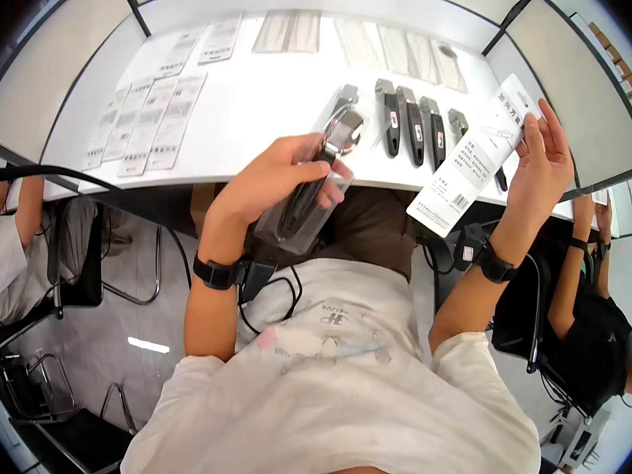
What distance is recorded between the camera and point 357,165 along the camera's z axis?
0.361 m

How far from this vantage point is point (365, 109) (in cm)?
36.7

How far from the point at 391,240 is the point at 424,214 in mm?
234

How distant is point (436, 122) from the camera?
1.152 feet

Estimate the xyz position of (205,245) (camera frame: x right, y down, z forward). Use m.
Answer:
(-0.125, 0.008, 0.255)

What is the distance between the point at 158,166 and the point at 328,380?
1.343 feet

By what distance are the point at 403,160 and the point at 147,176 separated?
1.404 ft

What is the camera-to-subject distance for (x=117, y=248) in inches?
35.97

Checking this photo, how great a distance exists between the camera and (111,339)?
3.012 feet

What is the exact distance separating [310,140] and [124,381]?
4.880 ft

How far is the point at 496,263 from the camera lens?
0.248 m

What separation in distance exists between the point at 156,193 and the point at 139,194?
122mm

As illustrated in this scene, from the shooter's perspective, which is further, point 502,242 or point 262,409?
point 502,242

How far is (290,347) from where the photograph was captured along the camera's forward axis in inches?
13.74

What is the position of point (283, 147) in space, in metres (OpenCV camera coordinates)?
(-0.035, -0.095, 0.246)

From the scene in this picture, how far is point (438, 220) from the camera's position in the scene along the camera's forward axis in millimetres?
262

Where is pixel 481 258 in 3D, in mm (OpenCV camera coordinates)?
(222, 26, 269)

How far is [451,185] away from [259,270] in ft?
0.809

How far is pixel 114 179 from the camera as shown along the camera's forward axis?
1.061 ft
